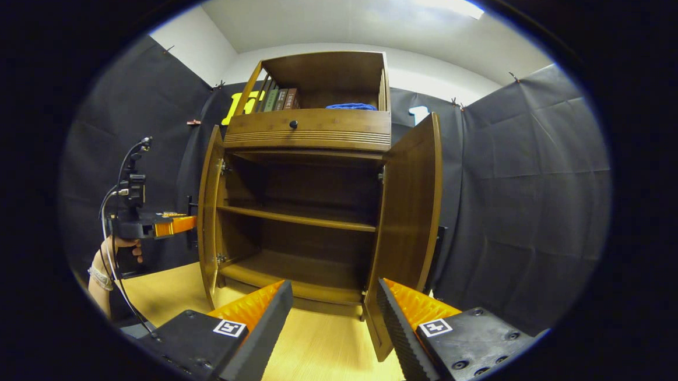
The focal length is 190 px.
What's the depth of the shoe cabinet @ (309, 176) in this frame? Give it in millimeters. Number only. 881
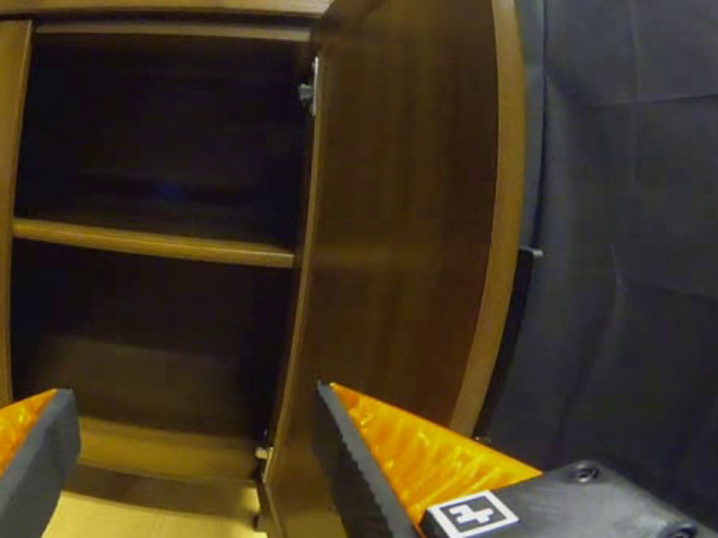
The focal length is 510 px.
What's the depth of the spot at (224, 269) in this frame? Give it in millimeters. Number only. 805
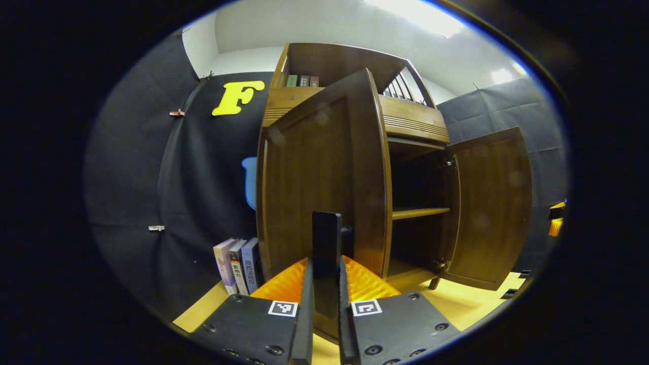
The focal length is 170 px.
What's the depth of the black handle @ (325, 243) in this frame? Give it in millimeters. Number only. 123
